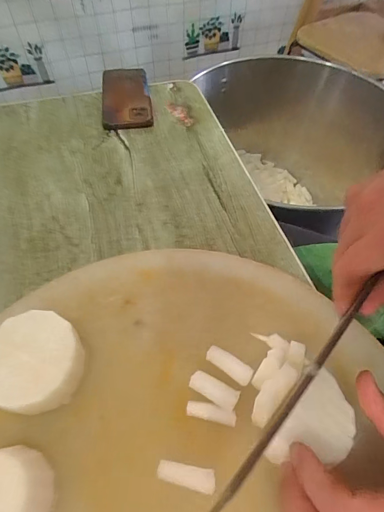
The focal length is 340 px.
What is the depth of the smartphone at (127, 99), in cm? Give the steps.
Edges: (127, 68), (127, 129)
True span across the view ≈ 9.8 cm
Span in the image = 129 − 68 = 61 px
Depth = focal length × true span / span in the image = 340 × 9.8 / 61 = 54.6 cm
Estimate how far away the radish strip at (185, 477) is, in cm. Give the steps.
Edges: (156, 471), (215, 483)
True span across the view ≈ 4.2 cm
Span in the image = √((215 − 156)² + (483 − 471)²) = 60 px
Depth = focal length × true span / span in the image = 340 × 4.2 / 60 = 23.8 cm
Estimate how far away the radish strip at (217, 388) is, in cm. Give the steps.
Edges: (190, 378), (237, 403)
True span across the view ≈ 4.2 cm
Span in the image = √((237 − 190)² + (403 − 378)²) = 53 px
Depth = focal length × true span / span in the image = 340 × 4.2 / 53 = 26.9 cm
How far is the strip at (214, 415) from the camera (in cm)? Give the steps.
Edges: (186, 406), (236, 419)
True span across the view ≈ 4.0 cm
Span in the image = √((236 − 186)² + (419 − 406)²) = 52 px
Depth = focal length × true span / span in the image = 340 × 4.0 / 52 = 26.2 cm
